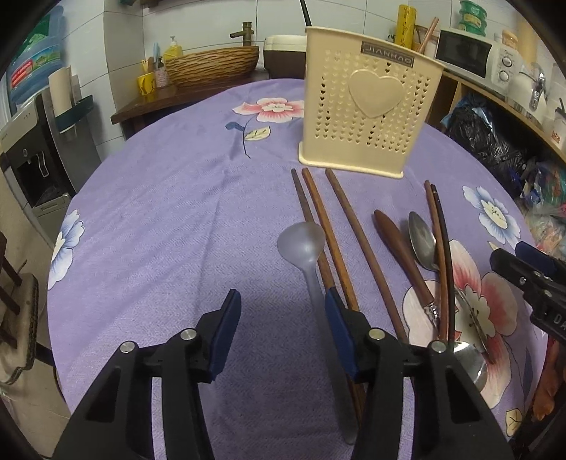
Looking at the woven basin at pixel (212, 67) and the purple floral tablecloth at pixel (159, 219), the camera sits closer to the purple floral tablecloth.
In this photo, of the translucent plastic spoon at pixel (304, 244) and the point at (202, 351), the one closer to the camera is the point at (202, 351).
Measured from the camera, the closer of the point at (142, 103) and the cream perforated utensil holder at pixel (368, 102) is the cream perforated utensil holder at pixel (368, 102).
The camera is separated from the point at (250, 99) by 0.40 m.
